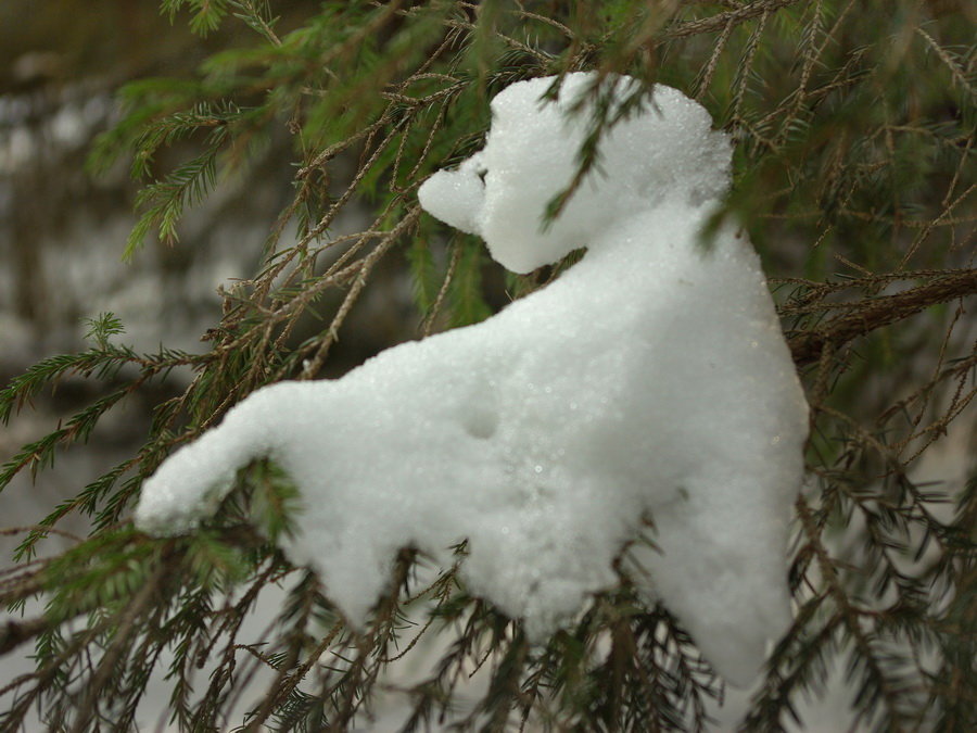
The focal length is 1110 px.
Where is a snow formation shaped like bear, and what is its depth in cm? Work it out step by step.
Pixel: (559, 400)
Edges: (147, 530), (765, 286)
Span in the image = √((765 − 147)² + (530 − 286)²) = 664 px
Actual span ≈ 25.0 cm
Distance from the camera = focal length × actual span / span in the image = 1110 × 25.0 / 664 = 41.8 cm
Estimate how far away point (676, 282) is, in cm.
42.9
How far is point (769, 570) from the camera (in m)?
0.402
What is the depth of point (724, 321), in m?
0.432
